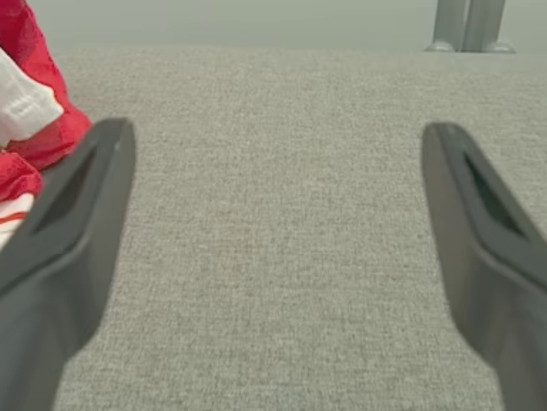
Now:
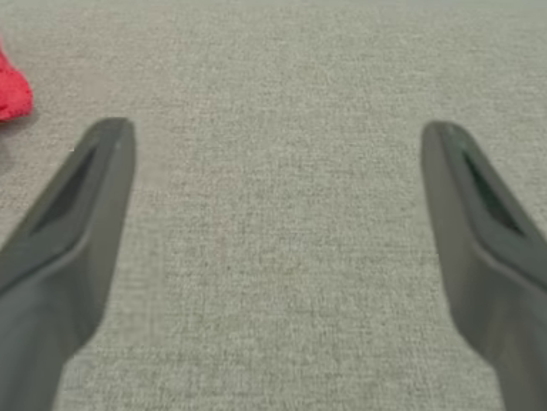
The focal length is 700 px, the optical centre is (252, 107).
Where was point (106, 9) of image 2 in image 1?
[152, 60]
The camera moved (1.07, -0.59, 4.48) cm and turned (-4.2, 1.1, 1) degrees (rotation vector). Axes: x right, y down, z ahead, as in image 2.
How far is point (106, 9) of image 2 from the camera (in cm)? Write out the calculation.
Same point in image 1: (152, 60)
Lens distortion: small
With the camera's turn undone = (152, 60) rotated by (4.2, -1.1, -1) degrees = (136, 10)
Disparity in x = 136 - 106 = 30 px
Pixels from centre = 136 - 252 = -116 px
Depth = (focal length · move right - pixels from centre · move ahead) / disparity = (700 · 1.07 - (-116) · 4.48) / 30 = (749 - (-519.68)) / 30 = 1268.68 / 30 = 42.3 cm
